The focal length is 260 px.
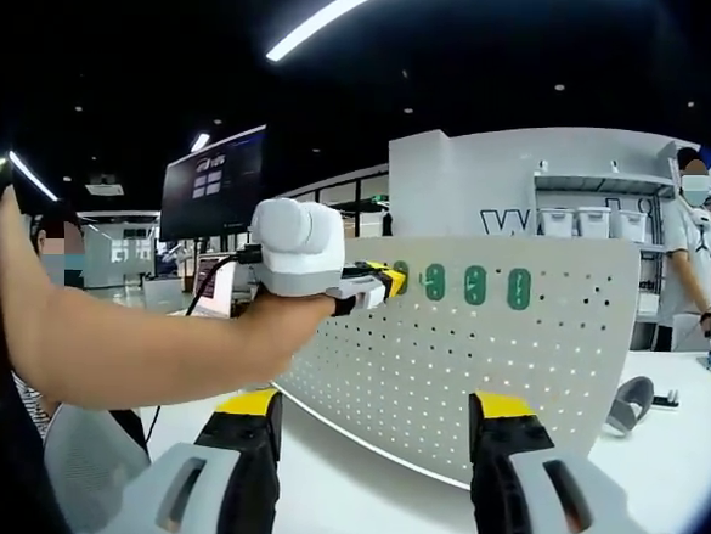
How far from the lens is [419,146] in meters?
2.777

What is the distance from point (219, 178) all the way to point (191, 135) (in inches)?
110.78

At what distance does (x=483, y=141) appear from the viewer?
7.915 ft

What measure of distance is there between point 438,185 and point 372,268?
2.690 metres

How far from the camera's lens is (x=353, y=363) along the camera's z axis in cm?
40.3

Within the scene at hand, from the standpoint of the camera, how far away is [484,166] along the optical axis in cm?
243.5

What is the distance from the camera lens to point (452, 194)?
263.9cm

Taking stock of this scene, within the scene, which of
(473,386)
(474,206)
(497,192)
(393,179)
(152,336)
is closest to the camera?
(152,336)

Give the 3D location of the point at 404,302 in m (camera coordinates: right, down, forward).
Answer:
(0.064, 0.047, 0.333)

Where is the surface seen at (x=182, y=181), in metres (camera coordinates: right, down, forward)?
(-0.700, -0.346, 0.825)

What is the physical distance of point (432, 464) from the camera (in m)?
0.299

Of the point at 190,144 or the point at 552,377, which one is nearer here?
the point at 552,377

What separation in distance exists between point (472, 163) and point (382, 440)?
114.29 inches

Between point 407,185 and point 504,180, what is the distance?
3.740ft

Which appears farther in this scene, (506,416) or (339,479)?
(339,479)

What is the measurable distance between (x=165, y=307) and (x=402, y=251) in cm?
448.7

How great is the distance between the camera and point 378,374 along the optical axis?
1.205 ft

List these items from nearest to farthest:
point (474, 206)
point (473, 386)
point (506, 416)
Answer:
point (506, 416), point (473, 386), point (474, 206)

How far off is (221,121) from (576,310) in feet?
10.987

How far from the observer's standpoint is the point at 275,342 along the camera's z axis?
192 mm

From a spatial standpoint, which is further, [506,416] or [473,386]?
[473,386]

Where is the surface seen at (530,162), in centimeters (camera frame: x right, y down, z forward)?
(181.2, -112.1, 207.3)

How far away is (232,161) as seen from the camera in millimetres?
742
